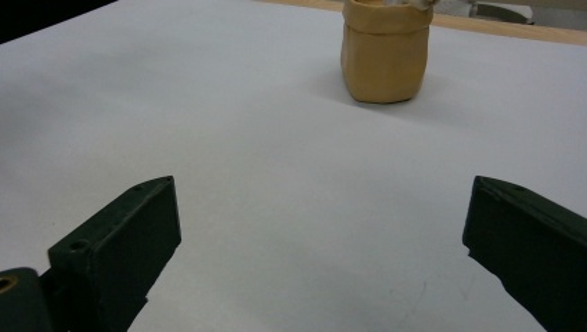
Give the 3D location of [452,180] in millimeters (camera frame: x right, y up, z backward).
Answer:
(102, -10, -192)

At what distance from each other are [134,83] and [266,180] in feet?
0.692

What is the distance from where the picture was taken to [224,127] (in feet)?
0.823

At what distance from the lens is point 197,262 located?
16.8 cm

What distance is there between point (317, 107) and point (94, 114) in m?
0.210

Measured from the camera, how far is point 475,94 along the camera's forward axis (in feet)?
0.835

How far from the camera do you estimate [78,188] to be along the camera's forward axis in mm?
216

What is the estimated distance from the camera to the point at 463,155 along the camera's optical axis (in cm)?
20.7

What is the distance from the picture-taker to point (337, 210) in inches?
7.23

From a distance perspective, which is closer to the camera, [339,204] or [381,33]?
[339,204]

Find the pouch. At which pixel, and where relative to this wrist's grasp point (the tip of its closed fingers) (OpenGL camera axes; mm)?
[382,56], offset (59, 89, -114)

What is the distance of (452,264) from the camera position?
0.155 metres

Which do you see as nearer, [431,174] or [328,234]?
[328,234]

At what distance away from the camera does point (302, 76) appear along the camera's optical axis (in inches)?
11.75

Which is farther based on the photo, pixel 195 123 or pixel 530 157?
pixel 195 123

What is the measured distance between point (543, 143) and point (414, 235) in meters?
0.127

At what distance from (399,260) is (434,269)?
1.7 cm

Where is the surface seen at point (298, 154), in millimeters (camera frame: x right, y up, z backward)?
(4, 8, -221)
